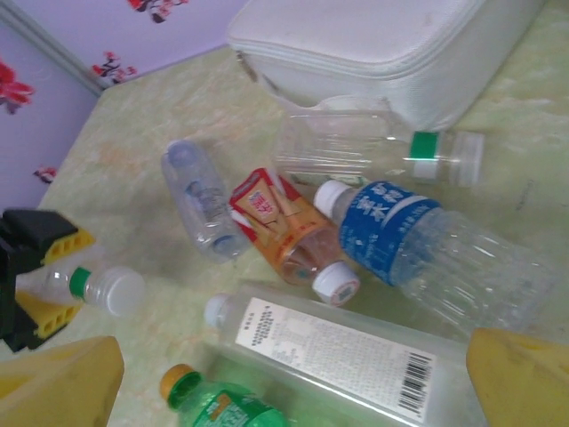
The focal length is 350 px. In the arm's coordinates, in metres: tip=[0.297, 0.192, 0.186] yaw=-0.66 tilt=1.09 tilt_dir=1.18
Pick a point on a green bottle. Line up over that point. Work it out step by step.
Green bottle: at (222, 404)
Spot straight below the gripper: (397, 391)
Error right in the image: about -0.113 m
Error up in the image: about 0.001 m
Image right, in the arm's axes = (cos(yaw), sin(yaw)) = (cos(-0.66), sin(-0.66)) = (0.790, -0.613)
Image up, in the arm's axes = (-sin(yaw), cos(yaw)) = (0.613, 0.790)
Move = error right * image right + error up * image up = -0.113 * (0.790, -0.613) + 0.001 * (0.613, 0.790) = (-0.089, 0.070) m
New position = tip + move = (0.297, 0.192) + (-0.089, 0.070) = (0.208, 0.262) m
Distance to move = sqrt((-0.089)^2 + 0.070^2) = 0.113 m
Lined up already (within 0.02 m)? 0.113 >= 0.02, so no
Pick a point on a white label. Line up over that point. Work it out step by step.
White label: at (329, 347)
Spot straight below the gripper: (397, 391)
Error right in the image: about -0.034 m
Error up in the image: about 0.026 m
Image right, in the arm's axes = (cos(yaw), sin(yaw)) = (cos(-0.66), sin(-0.66)) = (0.790, -0.613)
Image up, in the arm's axes = (-sin(yaw), cos(yaw)) = (0.613, 0.790)
Move = error right * image right + error up * image up = -0.034 * (0.790, -0.613) + 0.026 * (0.613, 0.790) = (-0.011, 0.041) m
New position = tip + move = (0.297, 0.192) + (-0.011, 0.041) = (0.286, 0.233) m
Distance to move = sqrt((-0.011)^2 + 0.041^2) = 0.042 m
Lined up already (within 0.02 m)? 0.042 >= 0.02, so no
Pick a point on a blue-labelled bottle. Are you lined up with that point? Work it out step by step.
Blue-labelled bottle: at (390, 222)
Spot straight below the gripper: (397, 391)
Error right in the image: about 0.016 m (measured in the arm's xy plane; from this camera angle, the point appears left of the landing spot)
Error up in the image: about 0.093 m
Image right, in the arm's axes = (cos(yaw), sin(yaw)) = (cos(-0.66), sin(-0.66)) = (0.790, -0.613)
Image up, in the arm's axes = (-sin(yaw), cos(yaw)) = (0.613, 0.790)
Move = error right * image right + error up * image up = 0.016 * (0.790, -0.613) + 0.093 * (0.613, 0.790) = (0.070, 0.064) m
New position = tip + move = (0.297, 0.192) + (0.070, 0.064) = (0.367, 0.256) m
Distance to move = sqrt(0.070^2 + 0.064^2) = 0.095 m
Lined up (within 0.02 m)? 0.095 >= 0.02, so no
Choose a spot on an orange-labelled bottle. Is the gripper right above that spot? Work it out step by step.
Orange-labelled bottle: at (284, 227)
Spot straight below the gripper: (397, 391)
Error right in the image: about -0.062 m
Error up in the image: about 0.117 m
Image right, in the arm's axes = (cos(yaw), sin(yaw)) = (cos(-0.66), sin(-0.66)) = (0.790, -0.613)
Image up, in the arm's axes = (-sin(yaw), cos(yaw)) = (0.613, 0.790)
Move = error right * image right + error up * image up = -0.062 * (0.790, -0.613) + 0.117 * (0.613, 0.790) = (0.023, 0.130) m
New position = tip + move = (0.297, 0.192) + (0.023, 0.130) = (0.320, 0.322) m
Distance to move = sqrt(0.023^2 + 0.130^2) = 0.132 m
Lined up (within 0.02 m)? 0.132 >= 0.02, so no
